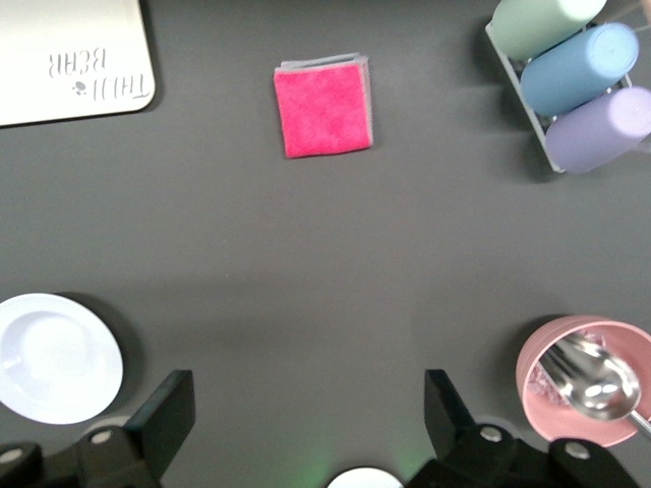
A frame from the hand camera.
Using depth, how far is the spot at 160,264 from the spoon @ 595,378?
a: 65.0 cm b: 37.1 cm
a

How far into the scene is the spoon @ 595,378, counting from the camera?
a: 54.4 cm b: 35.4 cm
a

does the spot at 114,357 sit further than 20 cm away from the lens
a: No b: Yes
b

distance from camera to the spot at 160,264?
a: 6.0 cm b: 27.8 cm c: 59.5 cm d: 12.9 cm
c

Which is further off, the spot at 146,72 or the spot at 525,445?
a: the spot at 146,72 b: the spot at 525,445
a

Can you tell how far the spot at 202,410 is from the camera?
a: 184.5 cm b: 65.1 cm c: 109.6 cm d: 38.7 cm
b

